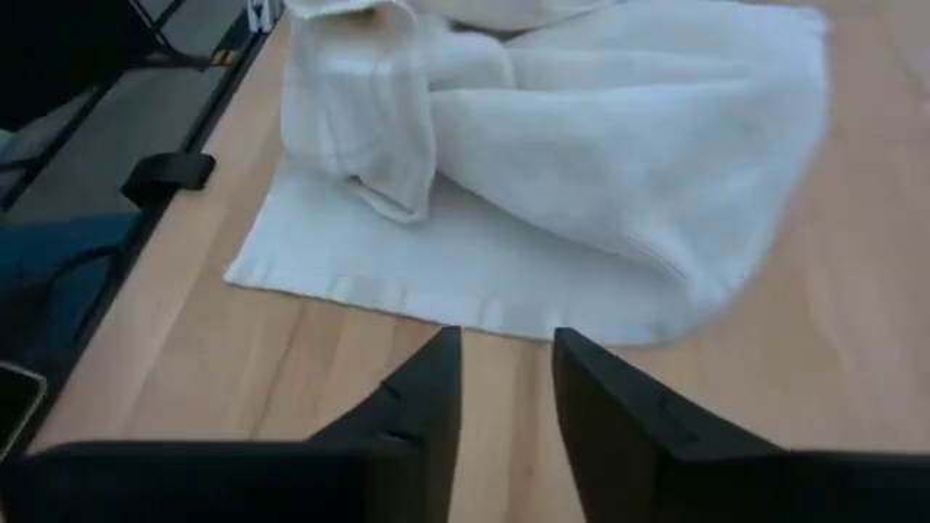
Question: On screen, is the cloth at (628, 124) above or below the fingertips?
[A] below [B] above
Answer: B

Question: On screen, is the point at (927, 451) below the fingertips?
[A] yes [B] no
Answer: A

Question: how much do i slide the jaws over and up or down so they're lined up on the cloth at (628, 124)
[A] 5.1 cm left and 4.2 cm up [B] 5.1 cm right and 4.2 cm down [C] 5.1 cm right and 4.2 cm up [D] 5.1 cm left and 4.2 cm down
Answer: C

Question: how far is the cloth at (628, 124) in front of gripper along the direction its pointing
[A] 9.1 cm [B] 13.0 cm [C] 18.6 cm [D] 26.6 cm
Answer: A

